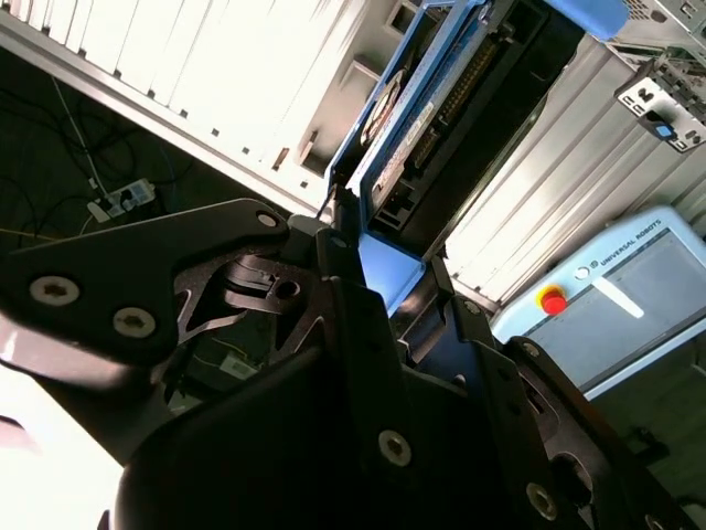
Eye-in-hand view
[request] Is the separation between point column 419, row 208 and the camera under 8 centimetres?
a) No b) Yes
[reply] a
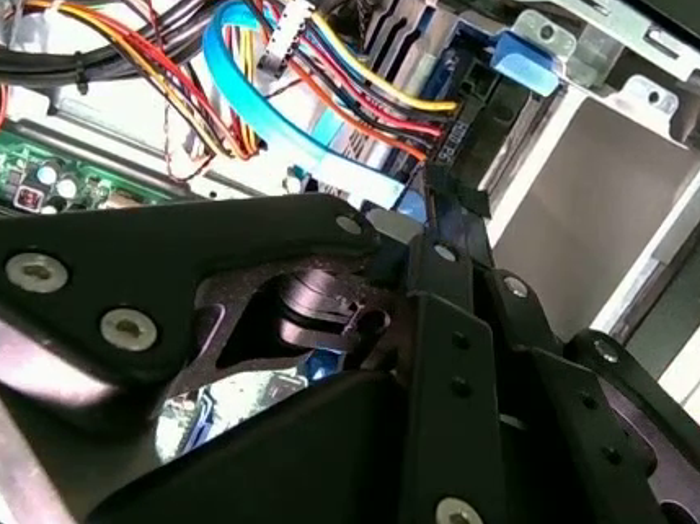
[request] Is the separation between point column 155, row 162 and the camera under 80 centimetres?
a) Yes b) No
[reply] a
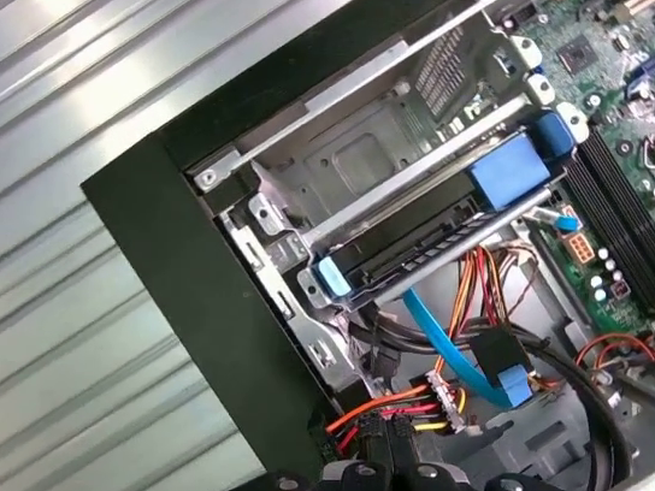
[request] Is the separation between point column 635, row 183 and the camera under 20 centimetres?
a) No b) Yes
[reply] a
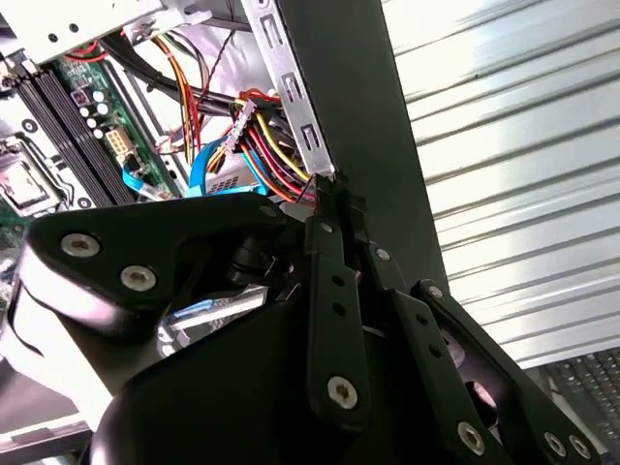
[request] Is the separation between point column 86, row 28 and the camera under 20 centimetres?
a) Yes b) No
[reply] a
